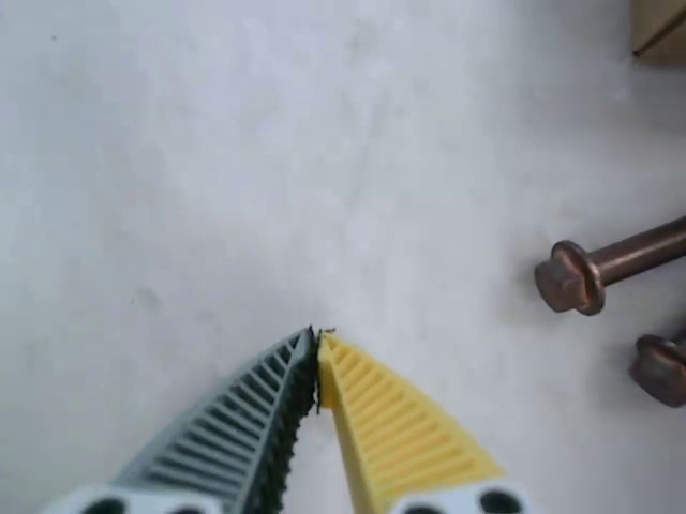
The Euclidean distance from the surface at 524,452 to the surface at 306,307 measures 7.4 cm.
Of the surface at 239,449 and the surface at 174,272, the one sitting further away is the surface at 174,272.
The distance from the surface at 274,138 to the surface at 174,272 is 5.3 cm.
